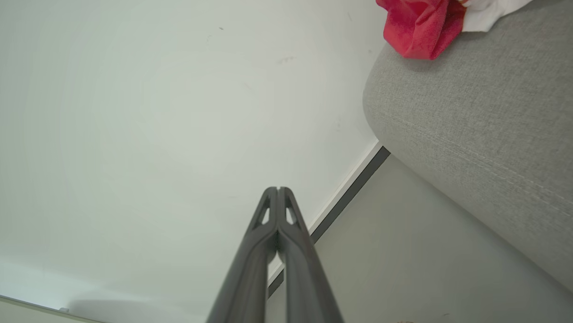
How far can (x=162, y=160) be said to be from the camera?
2.143ft

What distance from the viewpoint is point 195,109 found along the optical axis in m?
0.61

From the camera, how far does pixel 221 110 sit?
0.62 m

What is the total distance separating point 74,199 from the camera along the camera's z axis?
2.182 feet

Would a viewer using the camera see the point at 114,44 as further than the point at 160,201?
No

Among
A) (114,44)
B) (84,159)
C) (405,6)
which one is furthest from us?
(84,159)

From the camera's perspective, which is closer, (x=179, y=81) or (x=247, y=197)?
(x=179, y=81)

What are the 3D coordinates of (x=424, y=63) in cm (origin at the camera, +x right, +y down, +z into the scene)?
(15.6, -11.2, 27.1)

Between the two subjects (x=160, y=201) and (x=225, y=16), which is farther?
(x=160, y=201)

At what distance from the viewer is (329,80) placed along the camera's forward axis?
0.63 meters

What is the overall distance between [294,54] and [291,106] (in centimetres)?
12.6

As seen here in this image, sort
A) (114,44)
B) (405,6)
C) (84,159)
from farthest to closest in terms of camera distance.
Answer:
1. (84,159)
2. (114,44)
3. (405,6)

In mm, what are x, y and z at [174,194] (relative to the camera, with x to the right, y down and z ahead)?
(-347, 101, 703)

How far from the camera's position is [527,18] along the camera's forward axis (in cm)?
17.5

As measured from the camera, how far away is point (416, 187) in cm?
60.7

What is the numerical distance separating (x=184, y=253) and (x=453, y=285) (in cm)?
80.1

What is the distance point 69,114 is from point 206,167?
36.5cm

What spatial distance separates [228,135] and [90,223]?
0.55 meters

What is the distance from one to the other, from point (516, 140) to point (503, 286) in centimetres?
35.8

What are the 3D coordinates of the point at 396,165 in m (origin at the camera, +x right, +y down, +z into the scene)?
(0.328, 0.011, 0.701)

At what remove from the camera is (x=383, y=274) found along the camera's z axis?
57.2 cm

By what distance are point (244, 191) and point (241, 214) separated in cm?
9.3

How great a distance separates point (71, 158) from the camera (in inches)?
24.20
